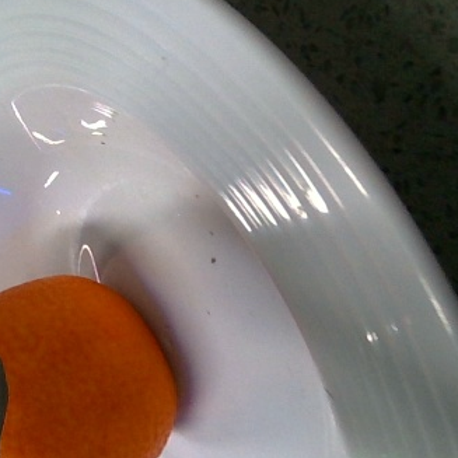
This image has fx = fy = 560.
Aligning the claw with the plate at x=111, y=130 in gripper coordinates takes 24mm left and 27mm up.
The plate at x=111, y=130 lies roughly 64mm from the fingertips.
